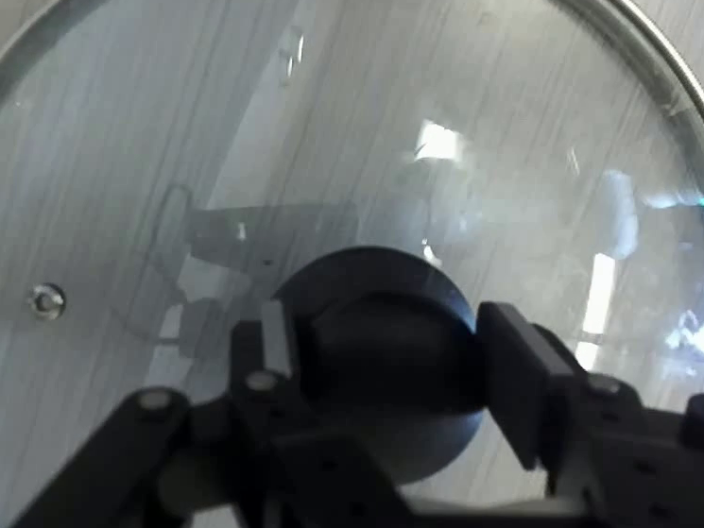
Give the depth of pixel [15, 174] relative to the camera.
Approximately 18.6 cm.

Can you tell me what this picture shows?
A black gripper is at the black knob of a clear glass lid with a metal rim, with a grey streaked surface visible through the glass.

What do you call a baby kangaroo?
A baby kangaroo is called a joey.

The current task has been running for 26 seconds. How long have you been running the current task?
I have been running it for 26 seconds.

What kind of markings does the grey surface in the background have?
It has fine, straight streaks running across it.

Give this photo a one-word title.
Lid

